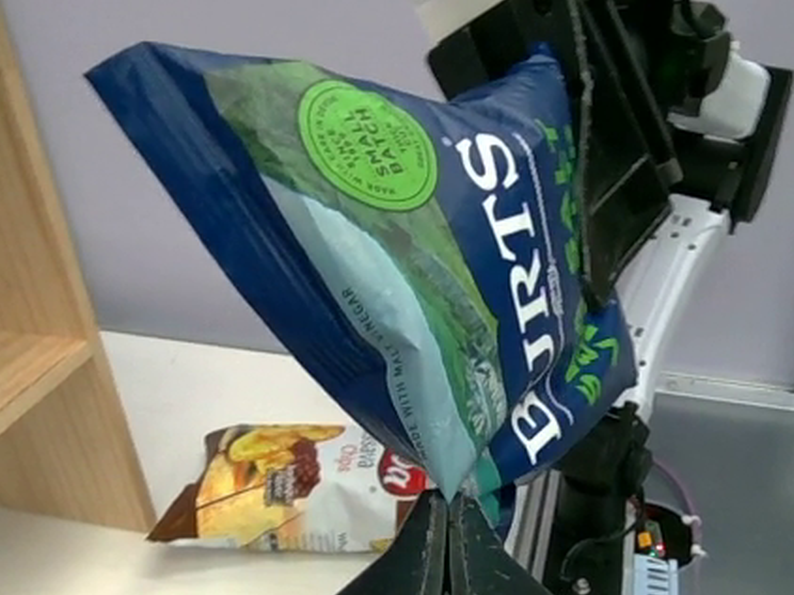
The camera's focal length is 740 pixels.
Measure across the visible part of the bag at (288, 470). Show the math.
Physical size ≈ 11.9 cm
Edge pixels: (288, 426), (288, 548)
Size in the image = 548 − 426 = 122 px
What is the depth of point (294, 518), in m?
0.65
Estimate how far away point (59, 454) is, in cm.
65.9
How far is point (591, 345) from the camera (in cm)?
23.8
